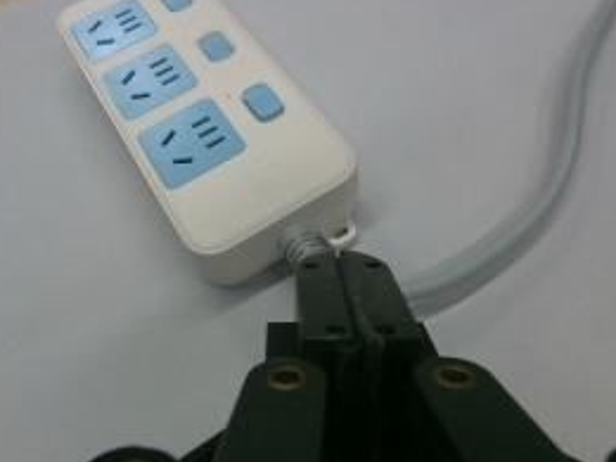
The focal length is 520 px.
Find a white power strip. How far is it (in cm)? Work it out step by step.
Position in the image: (245, 157)
Edge pixels: (141, 166), (287, 78)
Span in the image = sqrt((287 - 141)^2 + (166 - 78)^2) = 170 px
Actual span ≈ 6.9 cm
Depth = focal length * actual span / span in the image = 520 * 6.9 / 170 = 21.1 cm
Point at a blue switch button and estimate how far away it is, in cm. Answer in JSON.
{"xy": [264, 100], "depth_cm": 20.3}
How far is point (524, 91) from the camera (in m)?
0.231
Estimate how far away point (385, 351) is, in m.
0.081
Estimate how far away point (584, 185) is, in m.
0.206
